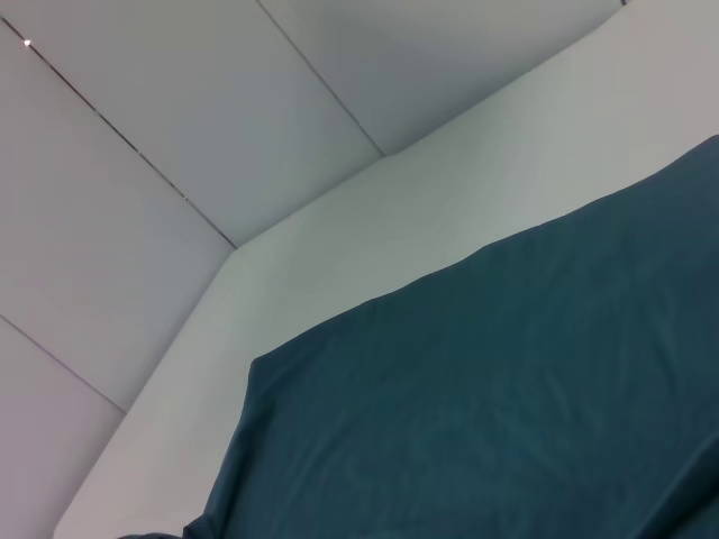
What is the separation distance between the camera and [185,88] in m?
1.074

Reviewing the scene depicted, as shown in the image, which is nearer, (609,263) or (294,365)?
(609,263)

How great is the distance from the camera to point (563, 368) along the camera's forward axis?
17.57 inches

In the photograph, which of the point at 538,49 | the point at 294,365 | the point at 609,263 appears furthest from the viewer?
the point at 538,49

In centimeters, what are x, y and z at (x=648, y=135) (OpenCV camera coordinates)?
(24.0, -11.7, 58.4)

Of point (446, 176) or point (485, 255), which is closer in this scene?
point (485, 255)

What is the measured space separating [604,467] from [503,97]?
24.53 inches

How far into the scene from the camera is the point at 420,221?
0.785 m

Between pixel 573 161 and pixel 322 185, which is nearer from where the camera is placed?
pixel 573 161

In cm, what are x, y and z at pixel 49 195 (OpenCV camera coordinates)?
(-48.9, -11.9, 106.5)

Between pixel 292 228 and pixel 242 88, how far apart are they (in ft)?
0.775

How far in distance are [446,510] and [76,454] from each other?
720 millimetres

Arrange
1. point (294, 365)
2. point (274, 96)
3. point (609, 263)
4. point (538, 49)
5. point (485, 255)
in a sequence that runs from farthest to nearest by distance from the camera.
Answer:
point (274, 96) > point (538, 49) > point (294, 365) > point (485, 255) > point (609, 263)

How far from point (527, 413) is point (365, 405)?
17.7 cm

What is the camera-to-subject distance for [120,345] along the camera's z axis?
1.076 metres

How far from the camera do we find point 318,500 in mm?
527

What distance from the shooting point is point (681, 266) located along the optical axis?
440mm

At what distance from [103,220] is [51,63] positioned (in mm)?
266

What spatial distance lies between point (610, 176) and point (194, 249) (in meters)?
0.841

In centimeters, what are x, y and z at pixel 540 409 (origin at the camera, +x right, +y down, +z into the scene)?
(11.1, 8.7, 43.3)

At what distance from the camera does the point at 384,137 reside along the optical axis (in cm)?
103.3

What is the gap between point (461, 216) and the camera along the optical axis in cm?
72.1

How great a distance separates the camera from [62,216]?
1071 millimetres
